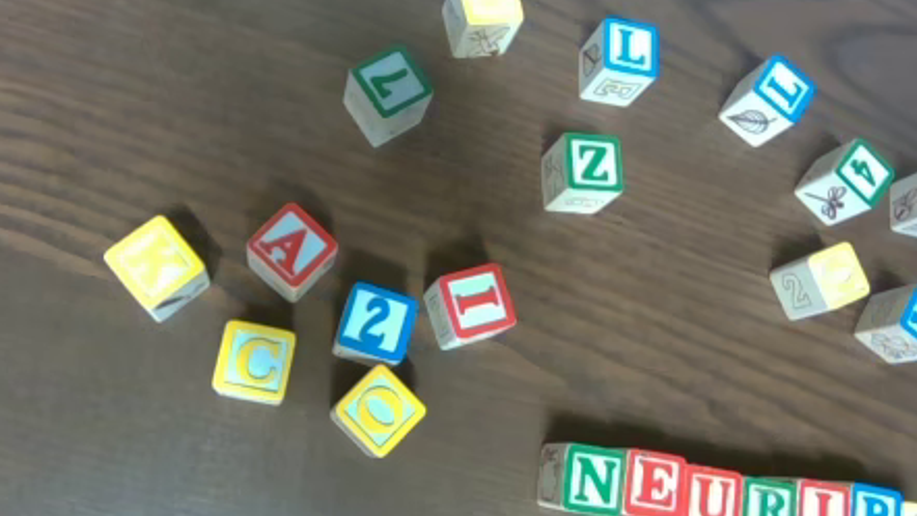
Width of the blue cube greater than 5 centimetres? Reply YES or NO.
NO.
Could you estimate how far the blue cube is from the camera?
29.4 centimetres.
